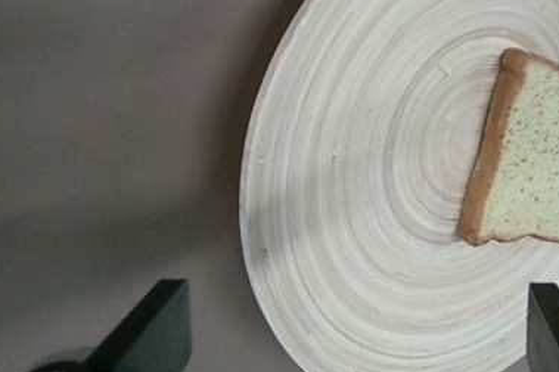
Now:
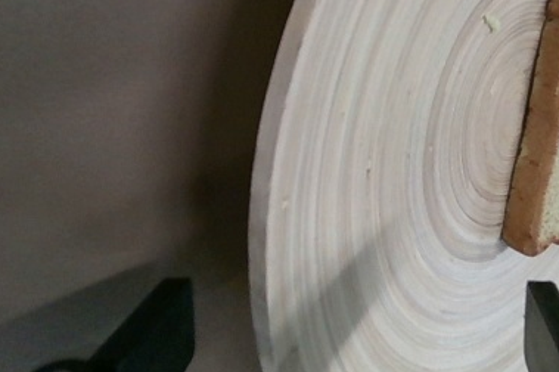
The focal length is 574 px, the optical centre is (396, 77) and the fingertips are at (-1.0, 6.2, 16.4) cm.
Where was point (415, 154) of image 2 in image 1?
[375, 152]
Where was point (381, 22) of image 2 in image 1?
[341, 64]
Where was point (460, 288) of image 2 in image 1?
[414, 259]
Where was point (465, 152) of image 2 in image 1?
[422, 159]
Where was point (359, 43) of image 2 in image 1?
[322, 75]
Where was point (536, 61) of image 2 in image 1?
[491, 100]
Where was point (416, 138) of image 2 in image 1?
[377, 141]
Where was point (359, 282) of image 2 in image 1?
[321, 227]
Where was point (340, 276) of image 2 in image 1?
[305, 217]
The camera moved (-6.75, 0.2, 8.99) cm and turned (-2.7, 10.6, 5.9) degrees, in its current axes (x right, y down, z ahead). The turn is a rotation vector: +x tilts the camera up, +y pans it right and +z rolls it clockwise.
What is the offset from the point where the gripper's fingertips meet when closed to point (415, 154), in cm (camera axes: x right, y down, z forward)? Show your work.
Match in image 1: (375, 152)
Lens distortion: small
With the camera's turn undone = (375, 152) rotated by (2.7, -10.6, -5.9) degrees = (274, 133)
Shift in x = 274 - 415 = -141 px
Pixels from centre = 274 - 396 = -122 px
Depth = (focal length × move right - pixels from centre × move ahead) / shift = (574 × (-6.75) - (-122) × 8.99) / (-141) = (-3874.5 - (-1096.78)) / (-141) = -2777.72 / (-141) = 19.7 cm
Right of the camera = (x - centre x) × depth / focal length = (415 - 396) × 19.7 / 574 = 0.7 cm
Down from the camera = (y - centre y) × depth / focal length = (154 - 77) × 19.7 / 574 = 2.6 cm
Offset = (right, down, depth) - fingertips = (0.7, 2.6, 19.7) - (-1.0, 6.2, 16.4) = (1.7, -3.6, 3.3) cm
Between the fingers? no
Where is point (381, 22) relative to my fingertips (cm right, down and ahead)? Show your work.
Match in image 1: (341, 64)
Lens distortion: small
With the camera's turn undone = (341, 64) rotated by (2.7, -10.6, -5.9) degrees = (228, 47)
Shift in x = 228 - 381 = -153 px
Pixels from centre = 228 - 396 = -168 px
Depth = (focal length × move right - pixels from centre × move ahead) / shift = (574 × (-6.75) - (-168) × 8.99) / (-153) = (-3874.5 - (-1510.32)) / (-153) = -2364.18 / (-153) = 15.5 cm
Right of the camera = (x - centre x) × depth / focal length = (381 - 396) × 15.5 / 574 = -0.4 cm
Down from the camera = (y - centre y) × depth / focal length = (22 - 77) × 15.5 / 574 = -1.5 cm
Offset = (right, down, depth) - fingertips = (-0.4, -1.5, 15.5) - (-1.0, 6.2, 16.4) = (0.6, -7.7, -0.9) cm
Between the fingers? no
